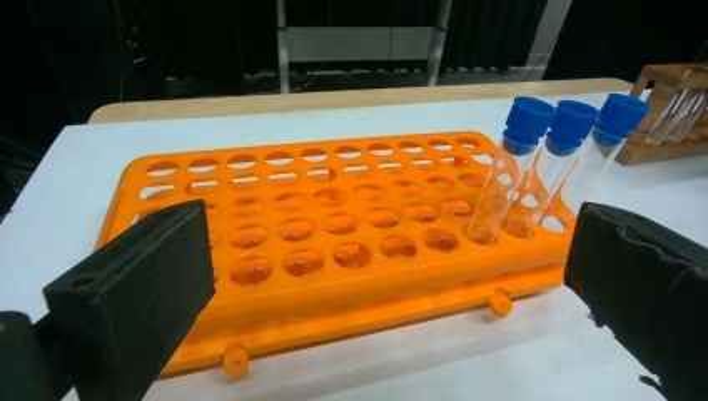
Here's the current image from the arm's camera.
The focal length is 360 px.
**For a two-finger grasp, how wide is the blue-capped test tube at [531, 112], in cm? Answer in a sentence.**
The width across the blue-capped test tube at [531, 112] works out to 1.4 cm.

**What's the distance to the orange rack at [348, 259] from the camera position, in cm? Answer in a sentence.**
From where the picture was taken, the orange rack at [348, 259] is about 17.5 cm away.

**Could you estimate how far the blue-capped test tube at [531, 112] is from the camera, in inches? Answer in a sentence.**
The range from the camera to the blue-capped test tube at [531, 112] is 5.4 in.

